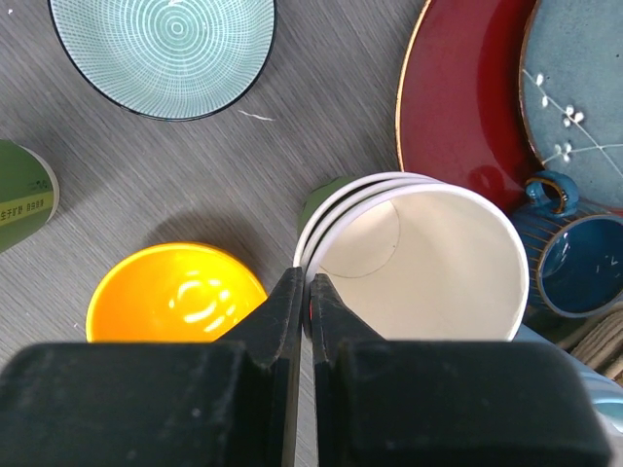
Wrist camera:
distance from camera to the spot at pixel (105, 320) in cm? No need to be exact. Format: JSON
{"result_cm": 23}

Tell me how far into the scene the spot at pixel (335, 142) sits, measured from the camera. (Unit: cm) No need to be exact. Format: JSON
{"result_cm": 28}

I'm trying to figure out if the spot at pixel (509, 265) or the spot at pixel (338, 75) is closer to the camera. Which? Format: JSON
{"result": "spot at pixel (509, 265)"}

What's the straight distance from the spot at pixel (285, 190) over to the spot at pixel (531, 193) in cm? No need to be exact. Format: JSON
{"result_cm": 18}

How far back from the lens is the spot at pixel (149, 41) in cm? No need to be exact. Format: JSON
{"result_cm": 23}

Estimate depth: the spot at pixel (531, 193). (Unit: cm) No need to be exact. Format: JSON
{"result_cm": 28}

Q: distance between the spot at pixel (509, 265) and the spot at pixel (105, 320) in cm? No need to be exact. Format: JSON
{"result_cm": 22}

